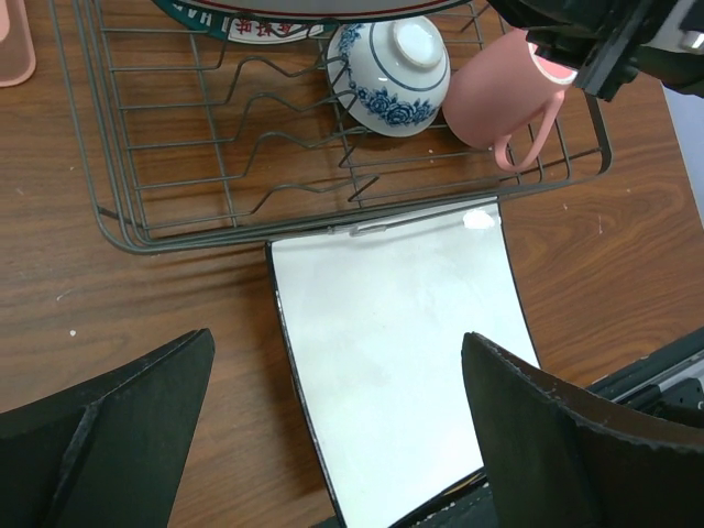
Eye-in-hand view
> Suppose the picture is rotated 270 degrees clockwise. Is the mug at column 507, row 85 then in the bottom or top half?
Top
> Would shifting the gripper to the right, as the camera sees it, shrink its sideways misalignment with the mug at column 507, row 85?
Yes
